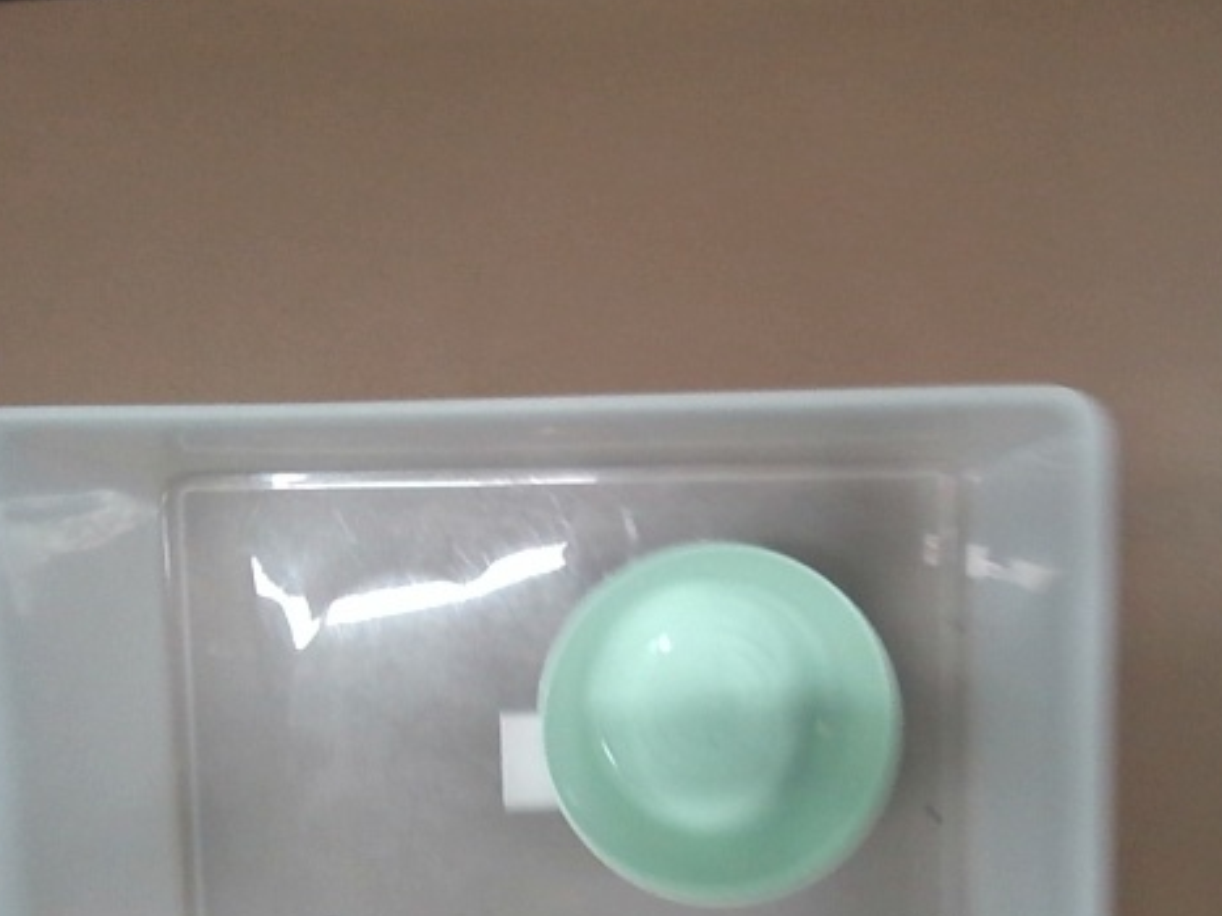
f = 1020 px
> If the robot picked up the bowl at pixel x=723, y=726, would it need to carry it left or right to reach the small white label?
Left
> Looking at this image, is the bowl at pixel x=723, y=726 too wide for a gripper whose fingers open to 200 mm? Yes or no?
No
